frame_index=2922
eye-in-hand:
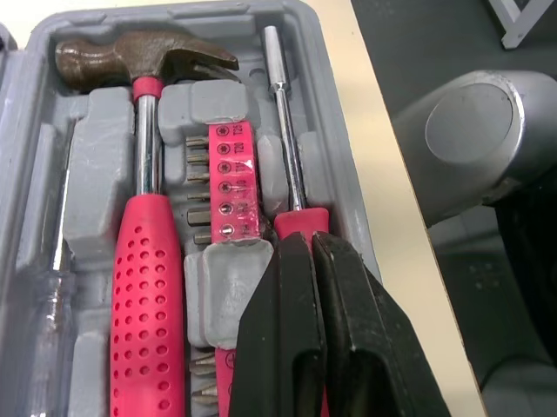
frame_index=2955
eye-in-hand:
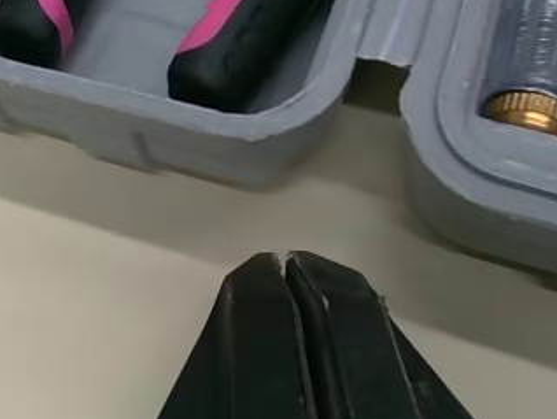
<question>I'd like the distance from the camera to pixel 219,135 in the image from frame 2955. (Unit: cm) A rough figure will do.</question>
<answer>9</answer>
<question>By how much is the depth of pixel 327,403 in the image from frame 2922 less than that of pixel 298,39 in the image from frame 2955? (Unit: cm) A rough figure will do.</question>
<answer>4</answer>
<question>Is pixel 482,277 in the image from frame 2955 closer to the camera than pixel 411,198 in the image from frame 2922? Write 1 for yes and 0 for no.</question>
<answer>1</answer>
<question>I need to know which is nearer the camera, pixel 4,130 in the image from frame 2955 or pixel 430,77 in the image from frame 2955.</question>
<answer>pixel 430,77 in the image from frame 2955</answer>
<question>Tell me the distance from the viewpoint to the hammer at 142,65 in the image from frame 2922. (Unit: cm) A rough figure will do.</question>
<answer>13</answer>
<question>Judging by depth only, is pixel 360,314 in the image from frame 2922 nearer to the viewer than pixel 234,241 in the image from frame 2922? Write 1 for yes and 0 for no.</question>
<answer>1</answer>
